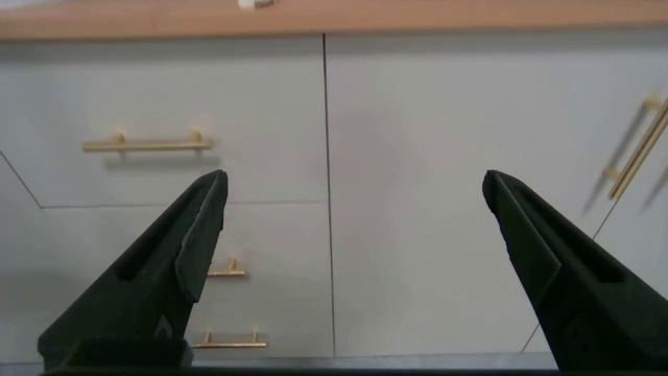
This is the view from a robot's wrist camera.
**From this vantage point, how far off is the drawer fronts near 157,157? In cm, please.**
40.9 cm

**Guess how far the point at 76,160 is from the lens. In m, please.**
0.409 m

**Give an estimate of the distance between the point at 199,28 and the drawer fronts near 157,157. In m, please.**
0.176 m

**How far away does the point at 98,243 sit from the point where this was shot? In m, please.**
0.512 m

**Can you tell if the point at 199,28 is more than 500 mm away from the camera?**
No

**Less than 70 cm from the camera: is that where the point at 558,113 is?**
Yes

